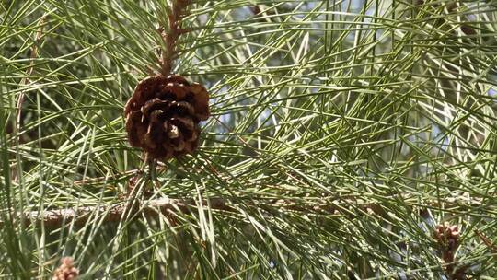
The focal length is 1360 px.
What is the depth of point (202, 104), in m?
0.96
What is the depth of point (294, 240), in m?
0.98
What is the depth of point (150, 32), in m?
0.94
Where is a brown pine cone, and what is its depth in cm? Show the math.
Pixel: (166, 116)
Opposite edges: (143, 148), (193, 83)
Apparent size = √((193 - 143)² + (148 - 83)²) = 82 px
Physical size ≈ 5.8 cm
Distance = focal length × physical size / apparent size = 1360 × 5.8 / 82 = 96.2 cm
